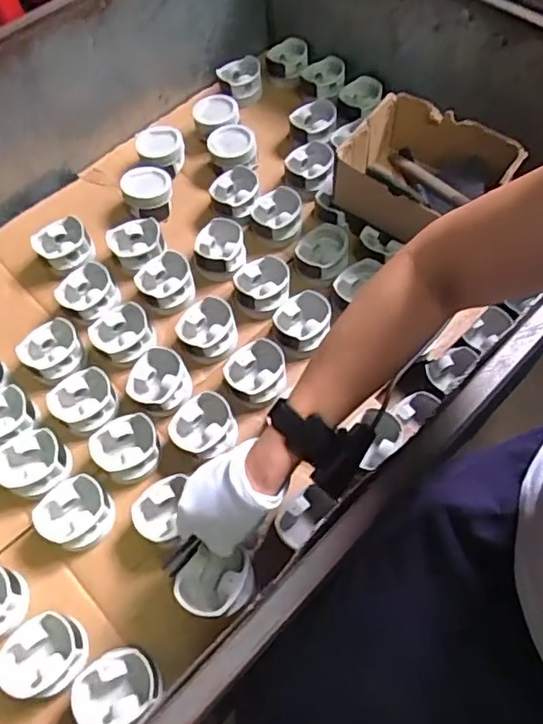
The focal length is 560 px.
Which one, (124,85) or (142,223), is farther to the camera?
(124,85)

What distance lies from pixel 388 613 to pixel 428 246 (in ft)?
1.012

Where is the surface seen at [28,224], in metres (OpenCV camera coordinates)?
(-0.377, -0.213, 0.883)

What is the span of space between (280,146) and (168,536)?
0.650m

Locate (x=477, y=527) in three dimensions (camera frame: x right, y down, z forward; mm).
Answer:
(175, 140, 473)

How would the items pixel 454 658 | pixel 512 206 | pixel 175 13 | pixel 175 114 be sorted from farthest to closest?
pixel 175 114
pixel 175 13
pixel 454 658
pixel 512 206

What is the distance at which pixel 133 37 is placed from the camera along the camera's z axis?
0.891 m

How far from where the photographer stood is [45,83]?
83.5 cm

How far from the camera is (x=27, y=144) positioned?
2.858 ft

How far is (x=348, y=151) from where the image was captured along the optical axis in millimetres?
742

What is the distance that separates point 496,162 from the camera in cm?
76.5

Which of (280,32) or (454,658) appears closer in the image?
(454,658)

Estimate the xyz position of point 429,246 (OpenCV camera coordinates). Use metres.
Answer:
(0.117, -0.086, 0.417)

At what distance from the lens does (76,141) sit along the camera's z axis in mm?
923

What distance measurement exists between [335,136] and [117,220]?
35.6 cm

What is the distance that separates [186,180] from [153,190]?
0.081m

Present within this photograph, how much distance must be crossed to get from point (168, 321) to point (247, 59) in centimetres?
51.8

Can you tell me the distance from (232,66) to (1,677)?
0.946 meters

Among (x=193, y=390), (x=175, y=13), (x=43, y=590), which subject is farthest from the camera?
(x=175, y=13)

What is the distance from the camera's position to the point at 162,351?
71.3cm

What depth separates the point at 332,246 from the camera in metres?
0.803

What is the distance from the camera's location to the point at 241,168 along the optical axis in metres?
0.856
